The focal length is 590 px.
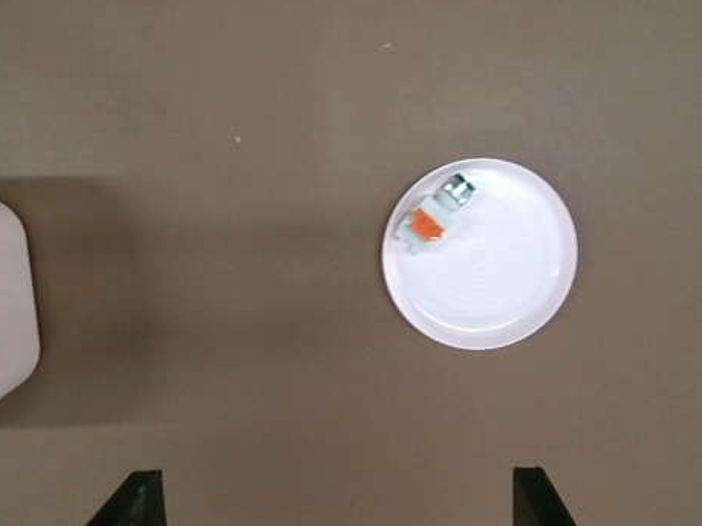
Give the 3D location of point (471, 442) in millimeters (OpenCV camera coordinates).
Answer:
(126, 187, 609)

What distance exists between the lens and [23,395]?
634mm

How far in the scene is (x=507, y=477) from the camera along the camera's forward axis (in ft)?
2.006

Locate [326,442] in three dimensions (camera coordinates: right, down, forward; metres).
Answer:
(-0.025, 0.188, 0.619)

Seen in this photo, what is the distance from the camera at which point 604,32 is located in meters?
0.545

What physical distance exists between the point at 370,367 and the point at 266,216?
18.6cm

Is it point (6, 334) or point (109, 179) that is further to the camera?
point (109, 179)

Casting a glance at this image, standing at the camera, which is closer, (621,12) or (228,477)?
(621,12)

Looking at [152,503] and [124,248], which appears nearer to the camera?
[152,503]

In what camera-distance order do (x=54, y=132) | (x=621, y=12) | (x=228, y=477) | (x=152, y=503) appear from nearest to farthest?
(x=152, y=503) → (x=621, y=12) → (x=54, y=132) → (x=228, y=477)

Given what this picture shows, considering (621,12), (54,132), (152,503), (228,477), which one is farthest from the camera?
(228,477)

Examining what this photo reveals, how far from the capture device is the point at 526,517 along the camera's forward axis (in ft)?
0.441

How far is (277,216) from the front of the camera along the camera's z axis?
59.2 centimetres

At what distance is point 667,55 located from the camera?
54.4cm

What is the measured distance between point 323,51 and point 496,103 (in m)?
0.173

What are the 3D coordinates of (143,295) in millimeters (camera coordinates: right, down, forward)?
(-211, 34, 612)

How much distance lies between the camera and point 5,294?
551mm

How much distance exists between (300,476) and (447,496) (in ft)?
0.513

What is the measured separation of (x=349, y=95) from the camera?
57.0cm

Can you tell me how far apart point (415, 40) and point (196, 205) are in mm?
266

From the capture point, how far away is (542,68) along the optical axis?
1.818ft

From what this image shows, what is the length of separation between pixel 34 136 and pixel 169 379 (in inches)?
10.88

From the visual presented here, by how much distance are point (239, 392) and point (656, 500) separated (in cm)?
45.3
